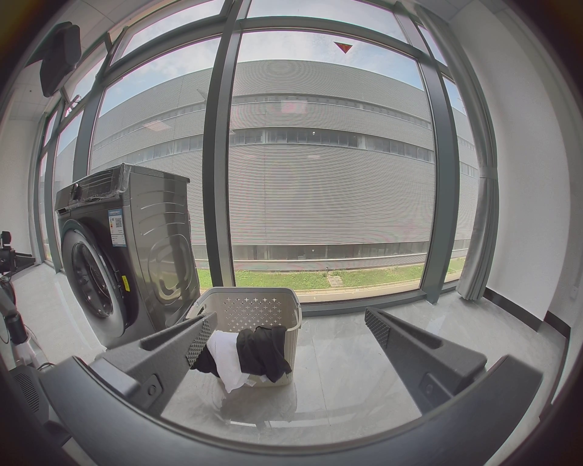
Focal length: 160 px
How much distance separates the camera from point (x=399, y=133)?
[1] 155.9 cm
[2] 312.5 cm
[3] 626.4 cm
[4] 77.7 cm
-> [4]
Checking: how far is the basket at (x=257, y=307) from my camera right now?
[1] 90.8 cm
[2] 64.4 cm
-> [2]
What's the distance to point (x=195, y=208) from the camera position?
[1] 44.0 cm
[2] 79.1 cm
-> [2]
Which of point (x=266, y=305) and point (x=340, y=181) is at the greater distance from the camera?
[1] point (x=266, y=305)
[2] point (x=340, y=181)
-> [2]
Depth estimate for point (x=392, y=200), please.
[1] 18.6 cm
[2] 86.8 cm
[3] 40.1 cm
-> [2]
At what distance from the camera does point (x=282, y=240) appear?
[1] 153.1 cm
[2] 87.5 cm
-> [2]
Point (x=250, y=97) — depth?
[1] 69.9 cm
[2] 107.3 cm
-> [1]
